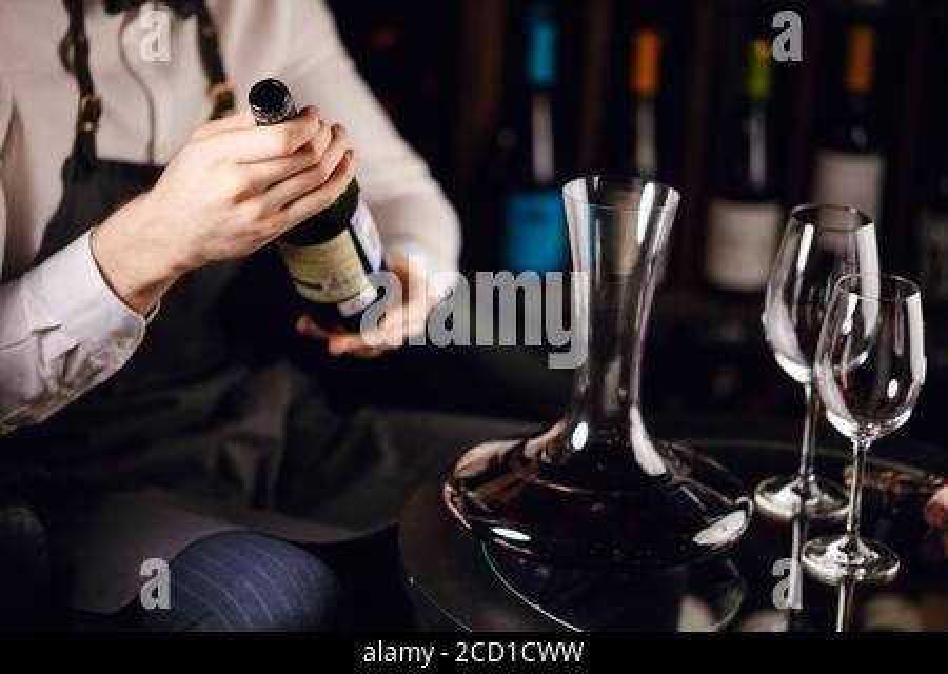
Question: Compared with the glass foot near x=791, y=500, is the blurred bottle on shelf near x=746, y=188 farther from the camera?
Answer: Yes.

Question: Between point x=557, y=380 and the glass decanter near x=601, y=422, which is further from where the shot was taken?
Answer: Point x=557, y=380.

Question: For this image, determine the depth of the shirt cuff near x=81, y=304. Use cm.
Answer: 156.9 centimetres.

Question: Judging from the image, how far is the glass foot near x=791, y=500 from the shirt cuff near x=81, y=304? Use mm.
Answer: 530 millimetres.

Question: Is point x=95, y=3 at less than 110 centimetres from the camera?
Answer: No.

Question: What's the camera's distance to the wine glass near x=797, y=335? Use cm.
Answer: 154.5 centimetres.

